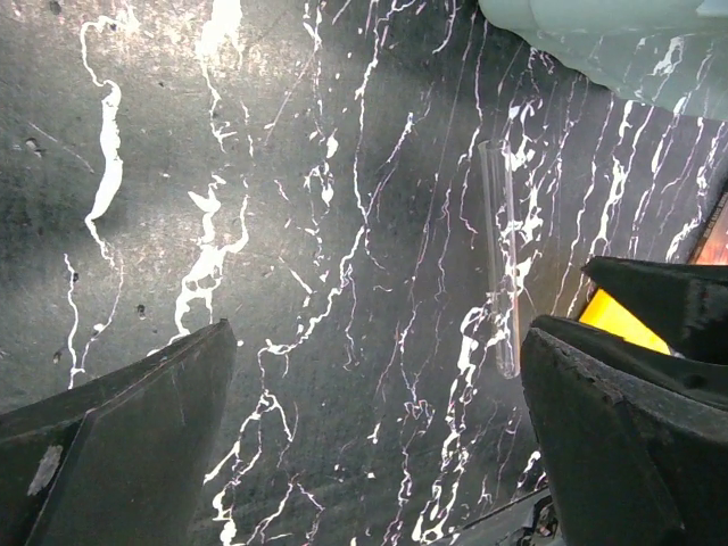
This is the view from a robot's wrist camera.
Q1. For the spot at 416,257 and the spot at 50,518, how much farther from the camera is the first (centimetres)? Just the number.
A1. 21.2

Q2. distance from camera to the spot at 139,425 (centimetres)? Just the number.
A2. 9.4

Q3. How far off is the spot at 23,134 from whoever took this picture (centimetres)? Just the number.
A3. 16.3

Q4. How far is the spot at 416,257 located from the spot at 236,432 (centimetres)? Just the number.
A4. 13.5

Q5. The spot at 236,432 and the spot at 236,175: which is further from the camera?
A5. spot at 236,432

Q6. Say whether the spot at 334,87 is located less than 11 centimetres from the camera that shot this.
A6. Nope.

